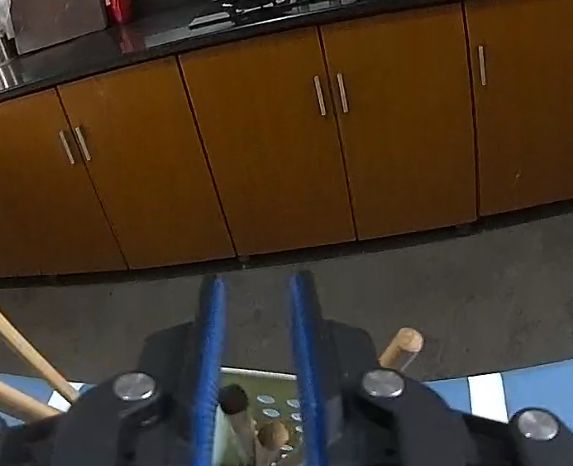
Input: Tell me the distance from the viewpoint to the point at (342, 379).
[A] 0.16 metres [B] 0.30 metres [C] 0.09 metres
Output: C
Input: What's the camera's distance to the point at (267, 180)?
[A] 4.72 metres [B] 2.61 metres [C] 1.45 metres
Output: C
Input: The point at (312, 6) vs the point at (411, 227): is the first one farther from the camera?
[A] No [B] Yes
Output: A
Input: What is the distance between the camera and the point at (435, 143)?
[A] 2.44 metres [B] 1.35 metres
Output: B
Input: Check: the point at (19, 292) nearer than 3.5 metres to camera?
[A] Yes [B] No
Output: A
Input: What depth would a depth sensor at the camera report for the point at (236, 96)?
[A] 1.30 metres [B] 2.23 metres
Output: A
